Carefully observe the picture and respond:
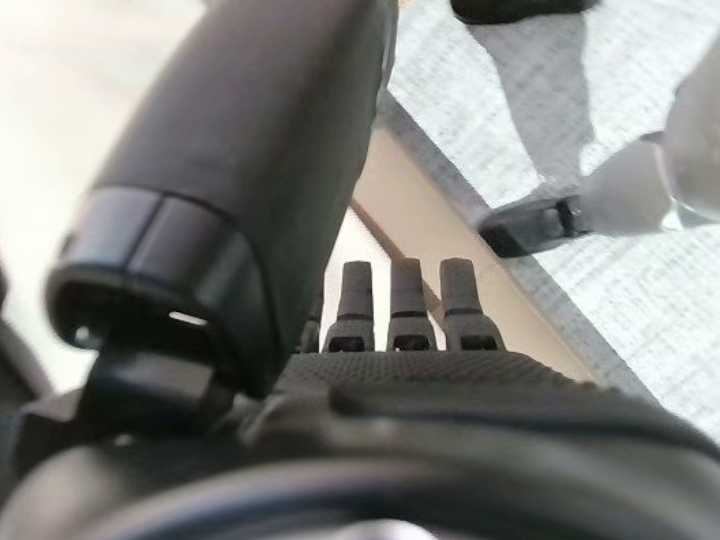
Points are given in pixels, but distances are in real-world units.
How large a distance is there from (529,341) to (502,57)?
15.31 inches

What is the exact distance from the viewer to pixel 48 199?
25.8 cm

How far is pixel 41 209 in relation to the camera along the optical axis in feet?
0.84

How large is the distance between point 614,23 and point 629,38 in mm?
27

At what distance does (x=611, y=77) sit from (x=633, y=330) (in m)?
0.32

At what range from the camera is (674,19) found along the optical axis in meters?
0.50

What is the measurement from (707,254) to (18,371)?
2.196 ft

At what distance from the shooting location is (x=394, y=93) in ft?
1.98

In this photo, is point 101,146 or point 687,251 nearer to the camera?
point 101,146

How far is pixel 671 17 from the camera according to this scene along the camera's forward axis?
1.649ft

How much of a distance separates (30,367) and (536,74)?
616 mm

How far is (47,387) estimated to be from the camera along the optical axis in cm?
23.3

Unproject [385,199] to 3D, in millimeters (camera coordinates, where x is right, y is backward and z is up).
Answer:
(25, -414, 72)

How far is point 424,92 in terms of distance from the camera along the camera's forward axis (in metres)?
0.59

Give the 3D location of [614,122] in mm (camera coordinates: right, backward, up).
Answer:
(319, -525, 187)

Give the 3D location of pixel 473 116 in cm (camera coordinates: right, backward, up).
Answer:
(15.8, -57.4, 21.5)

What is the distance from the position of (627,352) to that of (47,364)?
0.59 metres

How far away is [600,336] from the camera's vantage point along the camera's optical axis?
0.54 meters

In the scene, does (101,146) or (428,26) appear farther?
(428,26)

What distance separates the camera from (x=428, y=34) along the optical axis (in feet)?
1.92

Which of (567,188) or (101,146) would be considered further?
(567,188)
